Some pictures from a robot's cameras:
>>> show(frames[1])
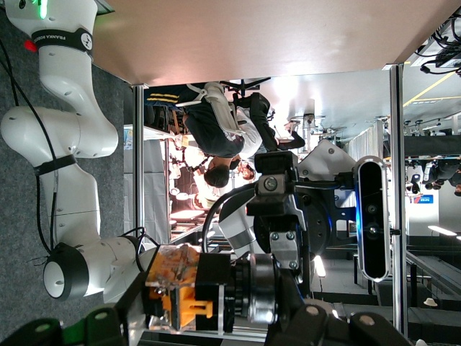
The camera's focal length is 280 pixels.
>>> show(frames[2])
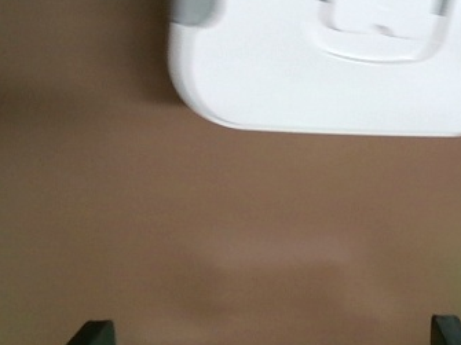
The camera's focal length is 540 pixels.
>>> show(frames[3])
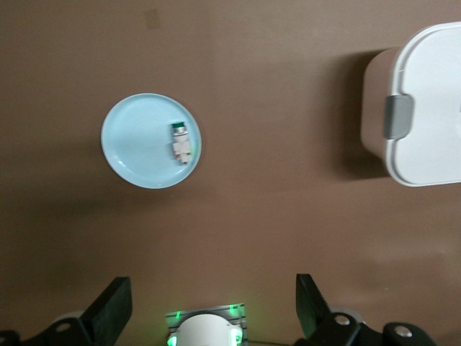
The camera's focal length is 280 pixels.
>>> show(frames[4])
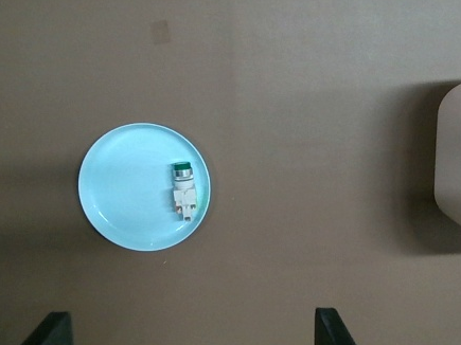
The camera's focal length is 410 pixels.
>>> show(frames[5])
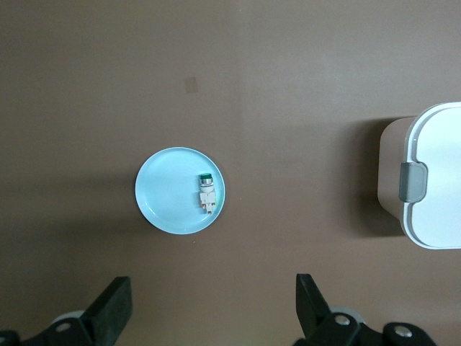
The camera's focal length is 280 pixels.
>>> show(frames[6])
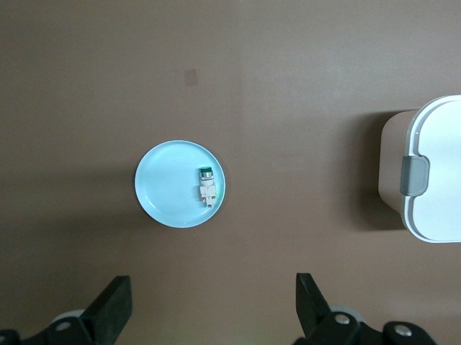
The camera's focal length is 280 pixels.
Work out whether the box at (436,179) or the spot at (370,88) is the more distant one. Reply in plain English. It would be the spot at (370,88).
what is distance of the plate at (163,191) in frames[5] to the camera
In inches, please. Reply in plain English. It's roughly 23.0 inches from the lens.
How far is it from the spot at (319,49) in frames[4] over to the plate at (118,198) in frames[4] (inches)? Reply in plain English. Around 13.7 inches.
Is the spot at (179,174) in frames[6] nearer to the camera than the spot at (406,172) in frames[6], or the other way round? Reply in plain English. The spot at (406,172) in frames[6] is closer.
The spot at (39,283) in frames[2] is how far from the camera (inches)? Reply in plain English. 26.9 inches from the camera.
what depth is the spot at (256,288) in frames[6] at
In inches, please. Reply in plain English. Somewhere near 25.1 inches.
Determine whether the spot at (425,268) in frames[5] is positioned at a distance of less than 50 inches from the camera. Yes.
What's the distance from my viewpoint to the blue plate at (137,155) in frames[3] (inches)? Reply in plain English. 21.5 inches.
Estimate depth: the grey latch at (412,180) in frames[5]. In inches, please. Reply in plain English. Estimated at 17.1 inches.
